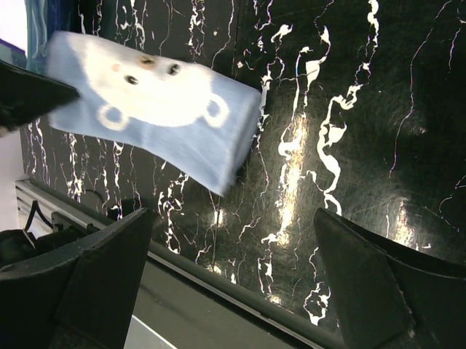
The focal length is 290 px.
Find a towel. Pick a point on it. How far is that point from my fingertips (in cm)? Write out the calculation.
Where the fingertips would meet: pixel (232, 214), depth ≈ 14.9 cm
Towel: pixel (172, 108), depth ≈ 30.9 cm
Ahead = object depth - fingertip depth = 30.9 - 14.9 = 16.0 cm
Right of the fingertips ≈ -6.7 cm
Down from the fingertips ≈ -9.4 cm
Straight-line distance = √(ahead² + right² + down²) = √(16.0² + (-6.7)² + (-9.4)²) = 19.7 cm
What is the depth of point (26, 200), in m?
0.701
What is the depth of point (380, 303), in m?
0.083
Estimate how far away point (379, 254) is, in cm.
8.5
